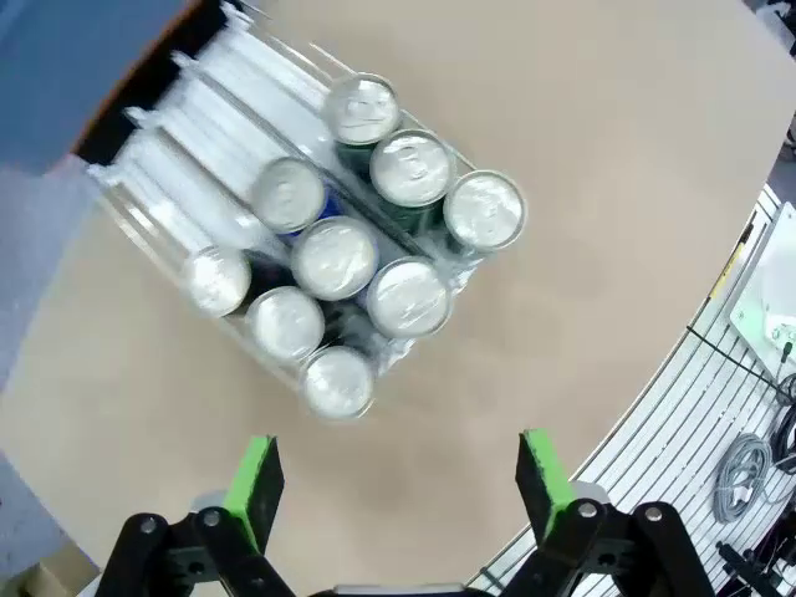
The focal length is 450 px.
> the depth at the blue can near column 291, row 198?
Approximately 276 millimeters.
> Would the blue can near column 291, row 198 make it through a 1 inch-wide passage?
No.
